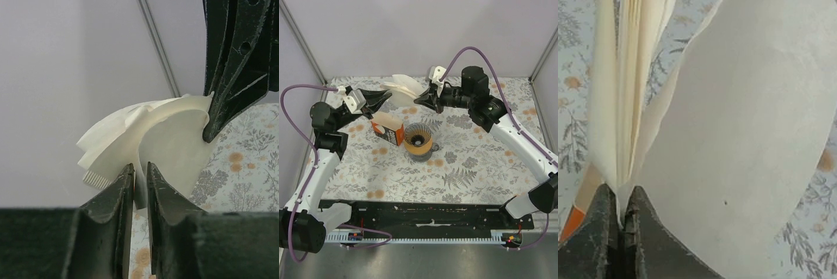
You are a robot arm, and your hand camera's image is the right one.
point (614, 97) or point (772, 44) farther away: Point (772, 44)
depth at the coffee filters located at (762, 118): 157 millimetres
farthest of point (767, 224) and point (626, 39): Point (767, 224)
